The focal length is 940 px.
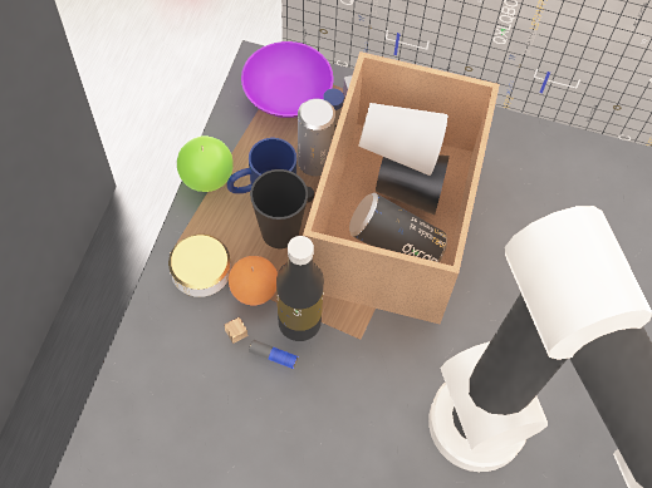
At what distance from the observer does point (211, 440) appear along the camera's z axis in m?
1.239

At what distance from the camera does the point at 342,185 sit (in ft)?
4.634

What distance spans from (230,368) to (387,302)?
0.231 m

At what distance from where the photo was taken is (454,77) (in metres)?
1.302

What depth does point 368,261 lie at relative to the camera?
120.4 cm

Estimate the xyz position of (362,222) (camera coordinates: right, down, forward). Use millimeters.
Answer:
(48, -28, 1240)

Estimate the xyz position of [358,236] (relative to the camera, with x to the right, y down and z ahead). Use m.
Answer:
(0.043, -0.010, 1.252)

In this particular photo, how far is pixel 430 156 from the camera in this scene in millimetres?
1261

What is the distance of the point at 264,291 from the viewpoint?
1.281m

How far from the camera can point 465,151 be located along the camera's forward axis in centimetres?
144.6

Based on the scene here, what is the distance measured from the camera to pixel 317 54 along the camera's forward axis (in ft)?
4.849

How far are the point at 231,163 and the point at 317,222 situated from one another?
0.669 feet

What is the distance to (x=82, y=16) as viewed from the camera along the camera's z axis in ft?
7.847

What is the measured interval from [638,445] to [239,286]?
580 mm

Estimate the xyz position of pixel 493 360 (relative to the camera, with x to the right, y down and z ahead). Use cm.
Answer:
(17.9, 12.5, 101.2)

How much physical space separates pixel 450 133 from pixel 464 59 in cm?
40.3
